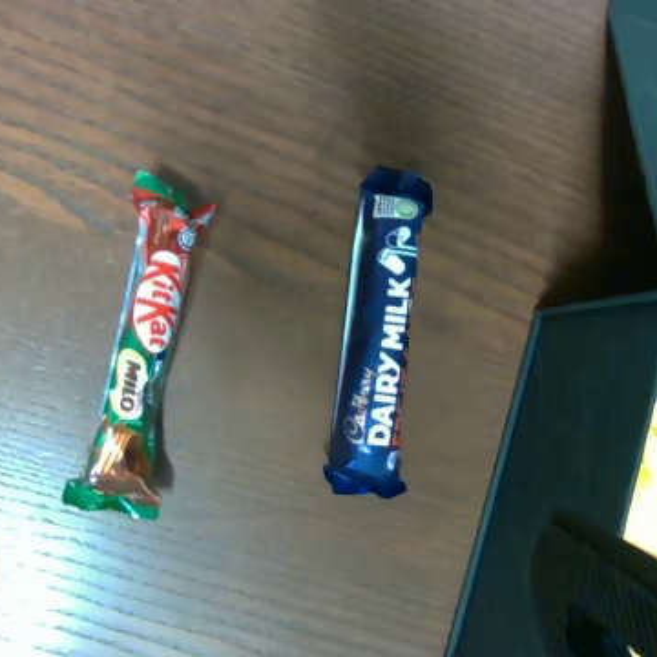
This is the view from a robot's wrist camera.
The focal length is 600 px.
In the photo, the Dairy Milk bar near (x=384, y=338) is found to the right of the gripper.
Ignoring sideways offset, the Dairy Milk bar near (x=384, y=338) is ahead of the fingertips along the gripper's pointing direction by 15.6 centimeters.
For the fingers to line up with the KitKat bar near (x=139, y=347), the hand should shift 4.5 centimeters left.
